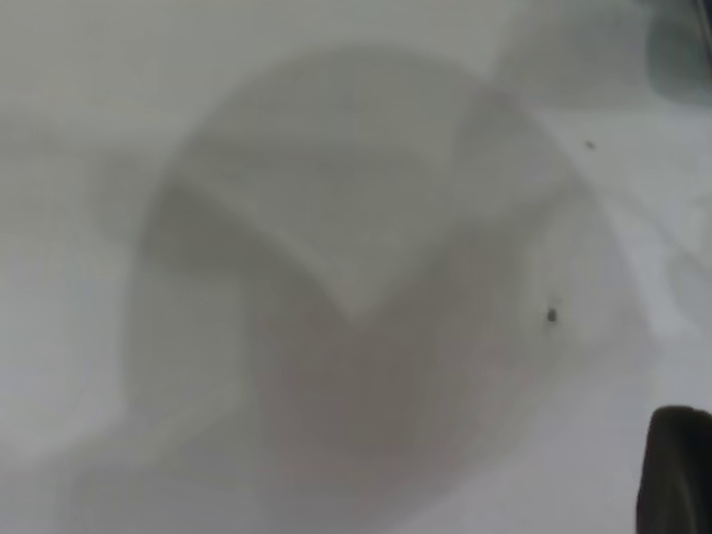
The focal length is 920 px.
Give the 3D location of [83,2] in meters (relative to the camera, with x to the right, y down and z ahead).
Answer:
(-0.058, -0.056, 0.198)

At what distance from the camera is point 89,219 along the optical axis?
0.193 meters

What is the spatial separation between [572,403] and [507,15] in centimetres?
12.5

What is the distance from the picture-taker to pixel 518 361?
0.919 ft

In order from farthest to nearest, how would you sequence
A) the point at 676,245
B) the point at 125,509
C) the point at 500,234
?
1. the point at 676,245
2. the point at 500,234
3. the point at 125,509

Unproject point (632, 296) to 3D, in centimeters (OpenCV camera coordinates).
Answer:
(9.7, 1.0, 32.4)

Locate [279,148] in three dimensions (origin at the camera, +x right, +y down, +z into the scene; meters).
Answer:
(-0.019, -0.029, 0.229)

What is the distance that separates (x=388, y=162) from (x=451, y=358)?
58 millimetres

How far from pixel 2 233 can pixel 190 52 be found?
6.2 cm

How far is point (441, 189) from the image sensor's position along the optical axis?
0.266m

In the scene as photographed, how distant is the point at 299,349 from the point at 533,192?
10.6 cm

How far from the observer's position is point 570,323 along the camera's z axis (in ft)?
0.981

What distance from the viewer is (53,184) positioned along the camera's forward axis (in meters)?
0.189

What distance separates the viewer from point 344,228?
9.46 inches

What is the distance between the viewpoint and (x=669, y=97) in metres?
0.352

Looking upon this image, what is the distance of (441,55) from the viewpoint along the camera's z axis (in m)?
0.271

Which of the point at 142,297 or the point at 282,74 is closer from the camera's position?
the point at 142,297

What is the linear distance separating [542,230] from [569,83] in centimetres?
5.4

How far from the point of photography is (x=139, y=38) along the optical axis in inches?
8.13

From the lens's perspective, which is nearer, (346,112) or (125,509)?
(125,509)

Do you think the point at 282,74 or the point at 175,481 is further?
the point at 282,74

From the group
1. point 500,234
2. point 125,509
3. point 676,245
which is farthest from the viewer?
point 676,245

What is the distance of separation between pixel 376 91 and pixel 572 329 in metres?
0.105
